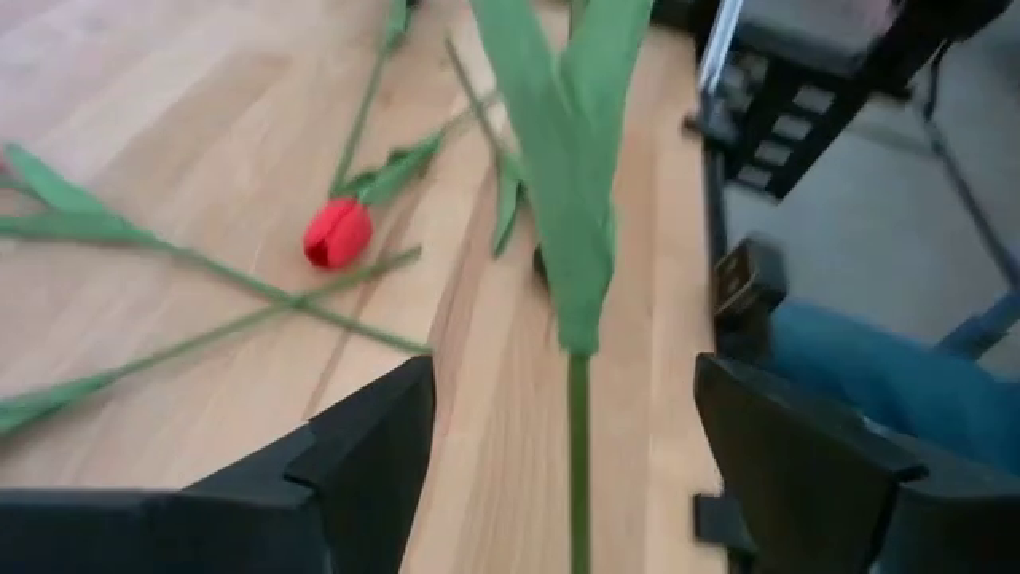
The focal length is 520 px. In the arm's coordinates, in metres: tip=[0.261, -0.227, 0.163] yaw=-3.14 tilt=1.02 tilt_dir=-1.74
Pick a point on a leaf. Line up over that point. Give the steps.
Leaf: pixel (51, 188)
Where the gripper would land: (436, 548)
Gap right in the image ≈ -0.242 m
Gap up in the image ≈ 0.174 m
Image right, in the arm's axes = (cos(yaw), sin(yaw)) = (cos(-3.14), sin(-3.14)) = (-1.000, -0.002)
Image up, in the arm's axes = (-sin(yaw), cos(yaw)) = (0.002, -1.000)
Move = gap right × image right + gap up × image up = -0.242 × (-1.000, -0.002) + 0.174 × (0.002, -1.000) = (0.242, -0.174) m
Goal = tip + move = (0.261, -0.227) + (0.242, -0.174) = (0.503, -0.401) m
Length of the move = √(0.242² + (-0.174)²) = 0.298 m
Lined up to begin with (within 0.02 m)? 0.298 ≥ 0.02, so no
